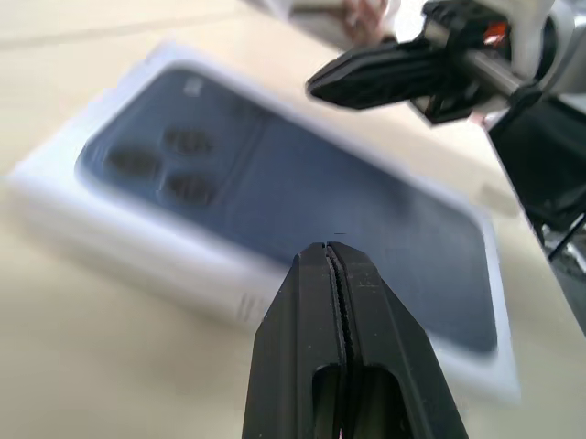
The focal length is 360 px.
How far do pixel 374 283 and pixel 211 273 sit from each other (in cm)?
5.5

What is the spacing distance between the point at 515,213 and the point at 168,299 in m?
0.324

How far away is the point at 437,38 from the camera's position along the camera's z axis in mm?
171

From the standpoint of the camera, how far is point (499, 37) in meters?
0.164

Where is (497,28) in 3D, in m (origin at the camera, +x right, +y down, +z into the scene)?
(0.093, -0.088, 0.161)

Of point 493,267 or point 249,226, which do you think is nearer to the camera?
point 249,226

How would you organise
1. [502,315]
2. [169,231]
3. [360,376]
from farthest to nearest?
[502,315] > [169,231] > [360,376]

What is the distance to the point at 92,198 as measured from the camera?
0.106m

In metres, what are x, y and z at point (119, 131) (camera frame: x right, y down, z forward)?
(-0.059, -0.031, 0.123)

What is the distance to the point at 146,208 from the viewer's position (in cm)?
10.8

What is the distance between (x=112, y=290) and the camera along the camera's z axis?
0.129 meters

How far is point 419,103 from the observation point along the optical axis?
0.189 m

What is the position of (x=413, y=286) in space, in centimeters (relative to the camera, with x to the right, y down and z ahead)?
(4.6, 2.5, 13.7)

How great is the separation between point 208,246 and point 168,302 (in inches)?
1.42

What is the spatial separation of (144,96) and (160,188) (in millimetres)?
44

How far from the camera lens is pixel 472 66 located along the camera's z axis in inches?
6.50

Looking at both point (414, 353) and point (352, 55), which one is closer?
point (414, 353)

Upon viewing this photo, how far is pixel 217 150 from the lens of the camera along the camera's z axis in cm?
13.2

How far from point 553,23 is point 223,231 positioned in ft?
0.648

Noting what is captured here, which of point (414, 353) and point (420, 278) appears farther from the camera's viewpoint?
point (420, 278)

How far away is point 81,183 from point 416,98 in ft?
0.513

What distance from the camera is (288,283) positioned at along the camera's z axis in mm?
76

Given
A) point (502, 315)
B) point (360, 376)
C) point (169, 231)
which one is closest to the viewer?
point (360, 376)
